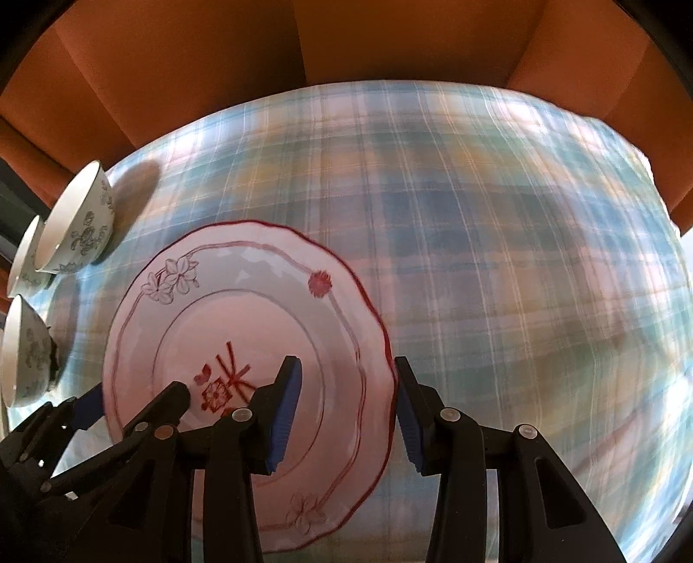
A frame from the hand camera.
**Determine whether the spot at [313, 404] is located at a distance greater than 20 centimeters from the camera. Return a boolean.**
False

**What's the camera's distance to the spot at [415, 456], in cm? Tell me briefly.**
The distance from the camera to the spot at [415, 456] is 6.9 centimeters.

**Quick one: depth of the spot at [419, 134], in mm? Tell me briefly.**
From the lens, the spot at [419, 134] is about 186 millimeters away.

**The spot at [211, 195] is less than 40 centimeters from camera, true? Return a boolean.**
True

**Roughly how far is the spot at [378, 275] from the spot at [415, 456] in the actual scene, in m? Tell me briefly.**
Between the spot at [378, 275] and the spot at [415, 456], the distance is 0.100 meters.

